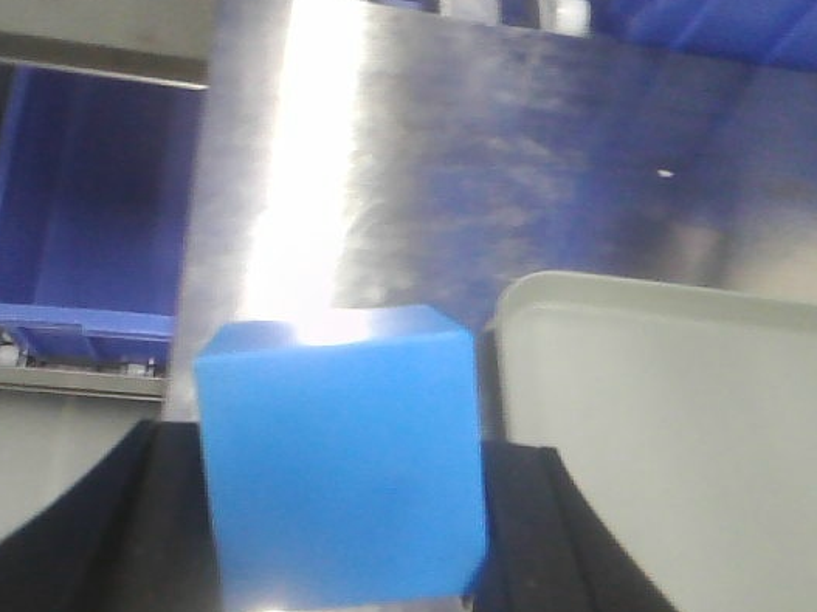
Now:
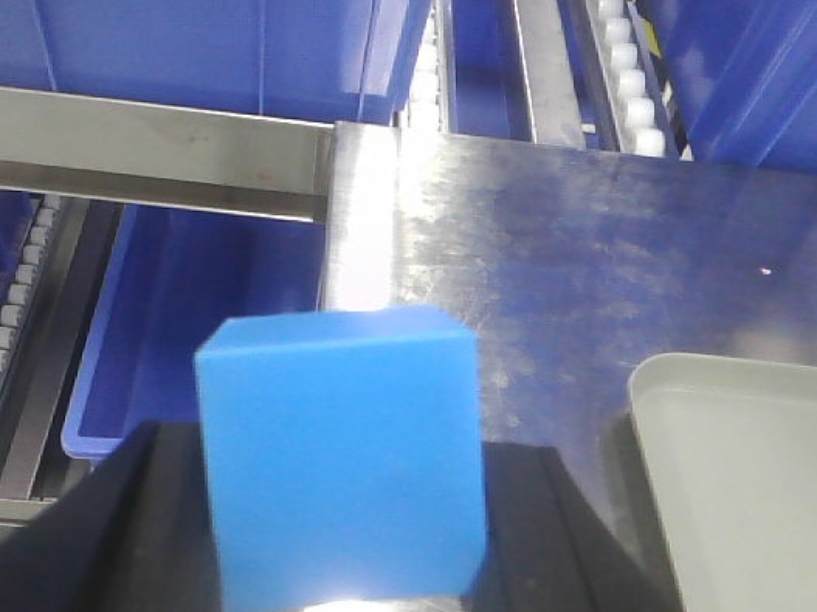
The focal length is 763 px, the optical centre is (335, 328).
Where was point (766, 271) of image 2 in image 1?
[667, 174]
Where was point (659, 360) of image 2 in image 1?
[537, 278]
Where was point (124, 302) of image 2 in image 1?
[28, 155]
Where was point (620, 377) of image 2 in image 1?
[497, 291]
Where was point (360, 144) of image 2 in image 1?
[245, 11]
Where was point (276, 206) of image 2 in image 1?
[168, 71]
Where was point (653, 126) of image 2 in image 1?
out of view
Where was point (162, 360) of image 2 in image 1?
[75, 215]
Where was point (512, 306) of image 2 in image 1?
[396, 211]
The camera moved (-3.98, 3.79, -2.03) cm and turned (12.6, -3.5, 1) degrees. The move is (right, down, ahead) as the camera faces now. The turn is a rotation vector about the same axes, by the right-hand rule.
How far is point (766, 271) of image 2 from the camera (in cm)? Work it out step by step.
Match in image 1: (667, 174)
Lens distortion: small
Without the rotation = (667, 174) rotated by (-12.6, 3.5, -1) degrees = (715, 336)
Parallax in y = 336 - 271 = 65 px
Pixels from centre = 336 - 328 = 8 px
Depth = (focal length * move down - pixels from centre * move ahead) / parallax = (763 * 3.79 - 8 * (-2.03)) / 65 = (2891.77 - (-16.24)) / 65 = 2908.01 / 65 = 44.7 cm
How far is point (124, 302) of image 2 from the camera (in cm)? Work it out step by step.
Match in image 1: (28, 155)
Lens distortion: small
Without the rotation = (28, 155) rotated by (-12.6, 3.5, -1) degrees = (86, 332)
Parallax in x = 86 - 124 = -38 px
Pixels from centre = 86 - 335 = -249 px
Depth = (focal length * move right - pixels from centre * move ahead) / parallax = (763 * (-3.98) - (-249) * (-2.03)) / (-38) = (-3036.74 - 505.47) / (-38) = -3542.21 / (-38) = 93.2 cm
